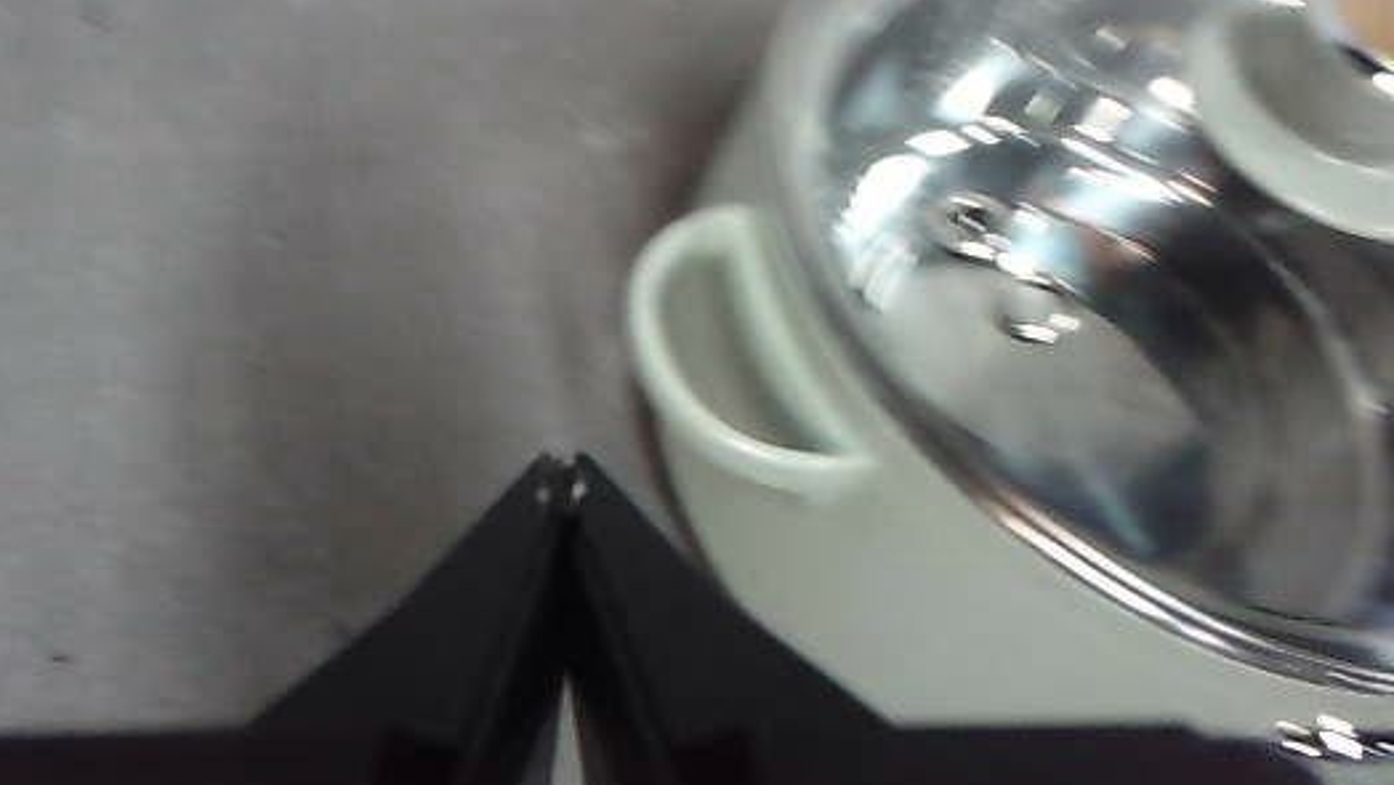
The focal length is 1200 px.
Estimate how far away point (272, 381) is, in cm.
38.7
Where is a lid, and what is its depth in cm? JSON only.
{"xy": [1084, 105], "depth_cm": 38.9}
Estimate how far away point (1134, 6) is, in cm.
36.8
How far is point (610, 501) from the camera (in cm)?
11.5
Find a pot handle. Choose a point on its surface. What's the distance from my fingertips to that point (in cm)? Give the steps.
Where the fingertips would meet: pixel (562, 495), depth ≈ 13.3 cm
Pot handle: pixel (711, 248), depth ≈ 29.2 cm
Ahead = object depth − fingertip depth = 29.2 − 13.3 = 15.9 cm
Right of the fingertips ≈ 3.6 cm
Down from the fingertips ≈ -2.8 cm
Total distance = √(ahead² + right² + down²) = √(15.9² + 3.6² + (-2.8)²) = 16.5 cm
